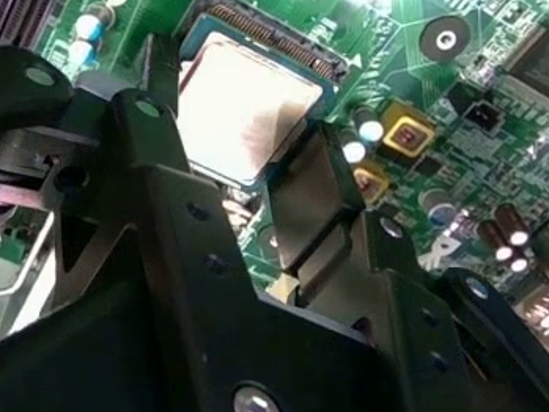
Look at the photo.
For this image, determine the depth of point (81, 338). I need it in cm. 6.8 cm
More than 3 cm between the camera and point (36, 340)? Yep
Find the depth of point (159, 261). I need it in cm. 7.8 cm
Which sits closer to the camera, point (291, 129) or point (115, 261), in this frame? Point (115, 261)
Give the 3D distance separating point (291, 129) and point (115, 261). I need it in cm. 7.5 cm
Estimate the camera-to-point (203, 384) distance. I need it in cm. 6.4 cm
